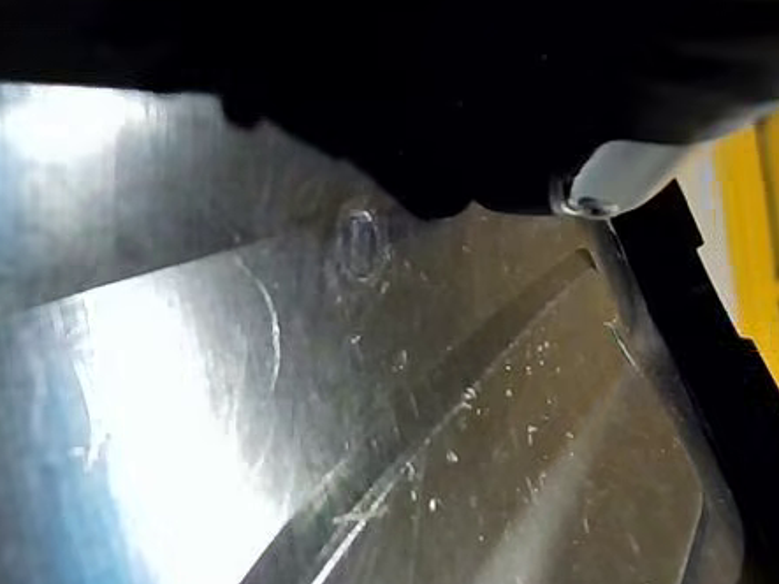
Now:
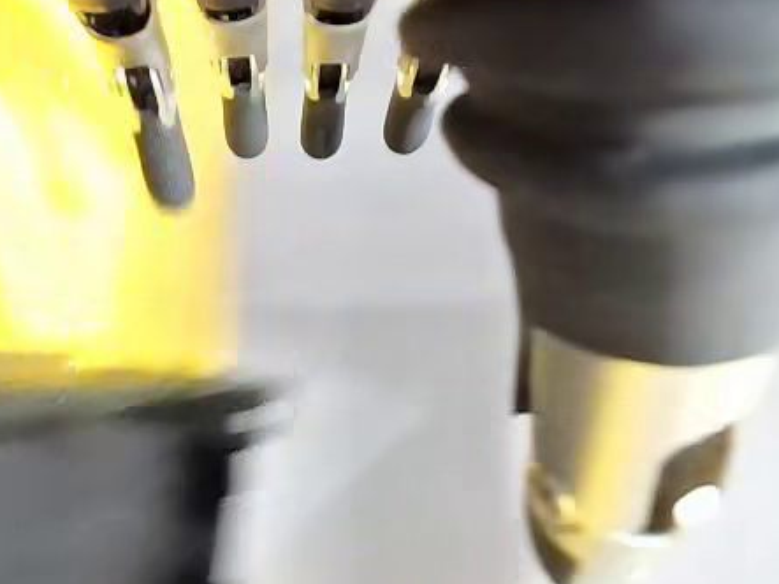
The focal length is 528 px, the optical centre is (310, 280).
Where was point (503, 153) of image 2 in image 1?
on the gripper
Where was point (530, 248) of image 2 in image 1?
on the gripper
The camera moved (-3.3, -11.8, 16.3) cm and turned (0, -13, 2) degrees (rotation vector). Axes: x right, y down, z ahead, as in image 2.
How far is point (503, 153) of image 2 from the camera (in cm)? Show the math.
Match in image 1: it moves with the camera, so can't triangulate
Depth: about 6.5 cm
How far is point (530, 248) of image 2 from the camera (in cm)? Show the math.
Match in image 1: it moves with the camera, so can't triangulate
Depth: about 7.4 cm
